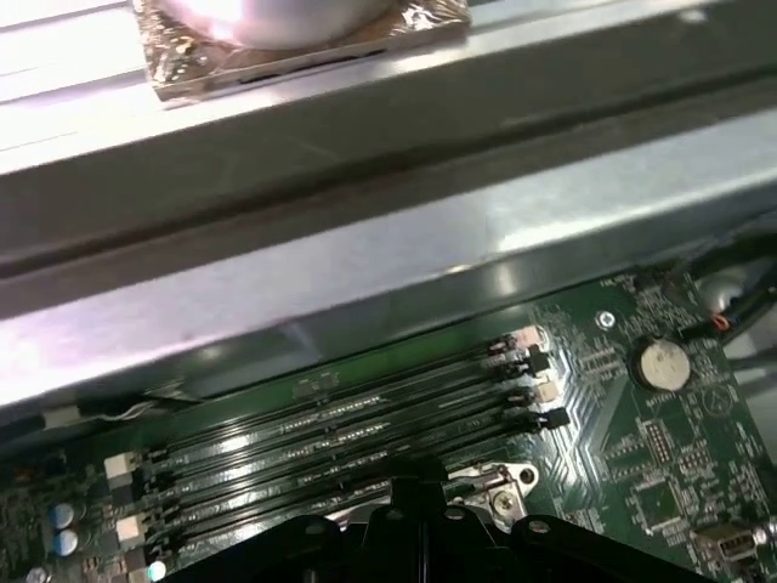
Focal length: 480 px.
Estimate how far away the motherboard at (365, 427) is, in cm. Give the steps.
Actual size: about 25.0 cm
Edge pixels: (118, 428), (754, 427)
Apparent size = sqrt((754 - 118)^2 + (428 - 427)^2) = 636 px
Distance = focal length * actual size / apparent size = 480 * 25.0 / 636 = 18.9 cm
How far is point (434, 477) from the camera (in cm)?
14.3
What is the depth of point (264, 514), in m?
0.176
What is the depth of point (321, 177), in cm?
4.1
